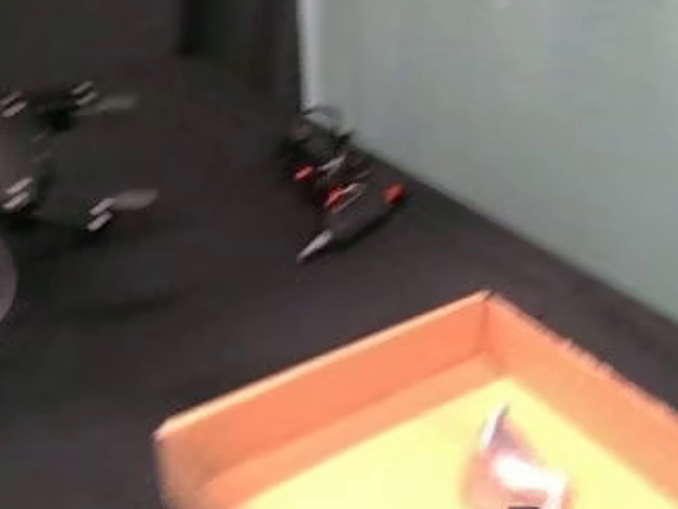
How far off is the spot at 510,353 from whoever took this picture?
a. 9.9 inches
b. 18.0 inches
b
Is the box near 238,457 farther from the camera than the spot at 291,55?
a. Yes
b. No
b
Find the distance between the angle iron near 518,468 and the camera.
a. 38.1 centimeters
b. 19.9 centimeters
a
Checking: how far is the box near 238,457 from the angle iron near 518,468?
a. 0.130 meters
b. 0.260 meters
a
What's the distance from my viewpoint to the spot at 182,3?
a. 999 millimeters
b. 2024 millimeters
a
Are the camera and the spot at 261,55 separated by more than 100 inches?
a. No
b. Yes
a
